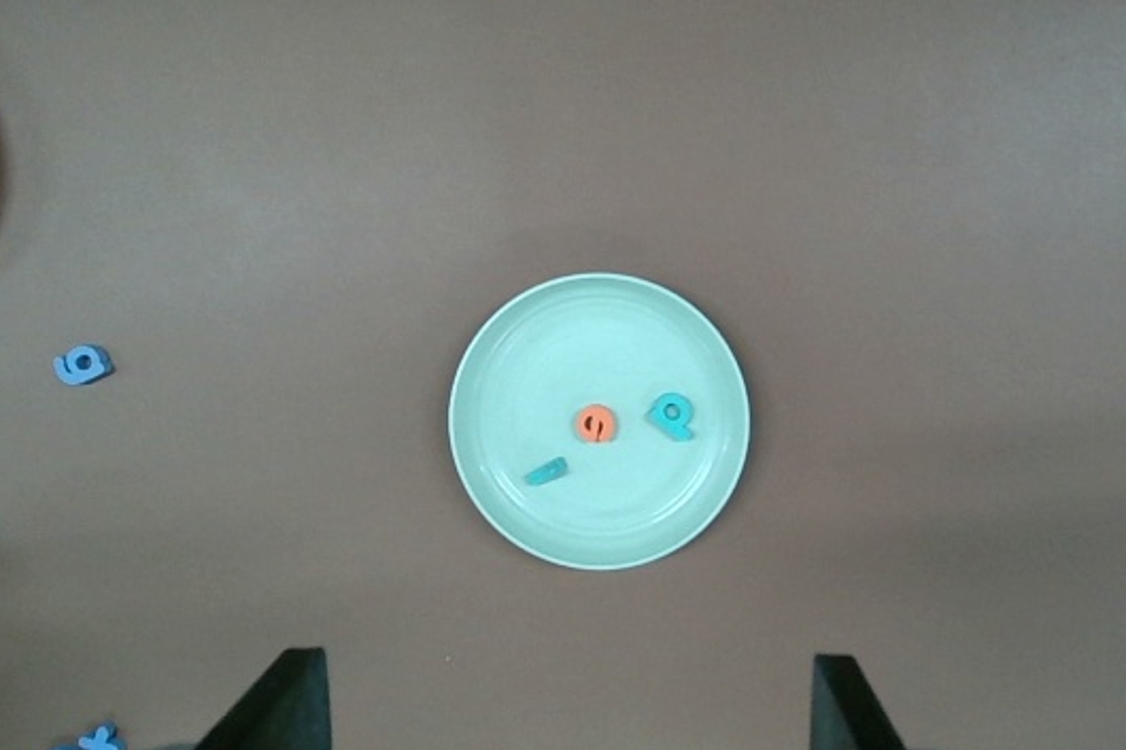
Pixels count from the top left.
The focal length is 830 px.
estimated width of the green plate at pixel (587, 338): 0.199 m.
